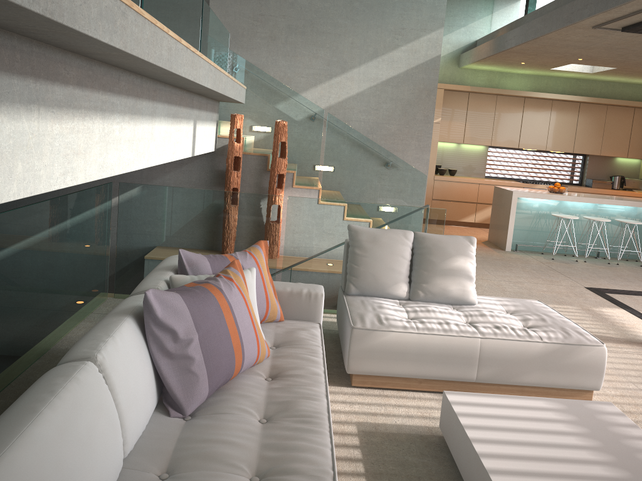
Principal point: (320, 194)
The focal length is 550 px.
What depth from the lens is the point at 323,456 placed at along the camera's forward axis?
195cm

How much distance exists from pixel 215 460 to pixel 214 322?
1.88 feet

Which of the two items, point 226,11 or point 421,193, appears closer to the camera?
point 421,193

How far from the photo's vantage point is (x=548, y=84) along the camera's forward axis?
419 inches

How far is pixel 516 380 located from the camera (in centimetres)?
336

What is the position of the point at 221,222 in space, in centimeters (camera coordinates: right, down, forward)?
(-83, 24, 459)

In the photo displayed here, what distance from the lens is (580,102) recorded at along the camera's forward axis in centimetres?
1033

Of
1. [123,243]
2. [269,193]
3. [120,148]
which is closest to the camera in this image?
[120,148]

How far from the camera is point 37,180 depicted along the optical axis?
83.2 inches

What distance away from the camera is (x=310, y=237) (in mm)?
4630

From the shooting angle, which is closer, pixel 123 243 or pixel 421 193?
pixel 123 243

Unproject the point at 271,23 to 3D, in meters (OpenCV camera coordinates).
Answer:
(-0.69, -2.39, 7.76)

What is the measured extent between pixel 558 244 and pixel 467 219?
2.06 meters

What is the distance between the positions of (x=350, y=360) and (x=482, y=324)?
0.90 metres

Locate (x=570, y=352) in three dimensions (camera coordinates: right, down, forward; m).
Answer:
(1.51, 0.96, 3.35)

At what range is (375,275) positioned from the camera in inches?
154

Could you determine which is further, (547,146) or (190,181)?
(547,146)

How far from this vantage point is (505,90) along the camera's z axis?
32.8 feet

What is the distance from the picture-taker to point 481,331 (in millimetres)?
3398

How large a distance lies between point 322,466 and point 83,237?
275 centimetres

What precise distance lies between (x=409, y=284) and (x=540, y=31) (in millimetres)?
4447

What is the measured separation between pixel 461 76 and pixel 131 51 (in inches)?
362

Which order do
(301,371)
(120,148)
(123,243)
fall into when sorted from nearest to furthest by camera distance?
(301,371) → (120,148) → (123,243)
